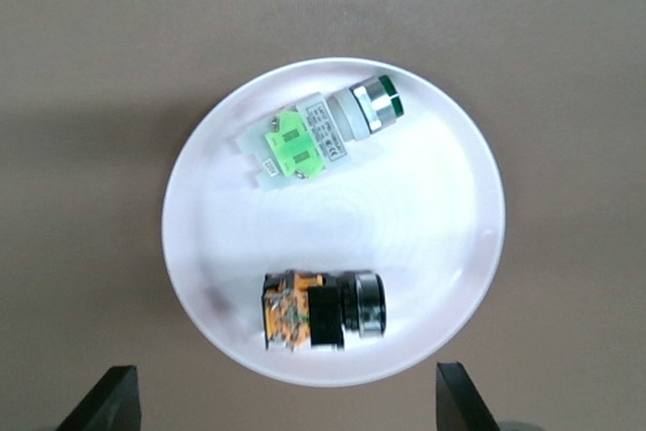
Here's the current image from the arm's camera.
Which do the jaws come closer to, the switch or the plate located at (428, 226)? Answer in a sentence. From the fingertips, the nearer of the switch and the plate is the switch.
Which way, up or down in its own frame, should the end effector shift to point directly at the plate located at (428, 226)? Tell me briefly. The gripper should go up.
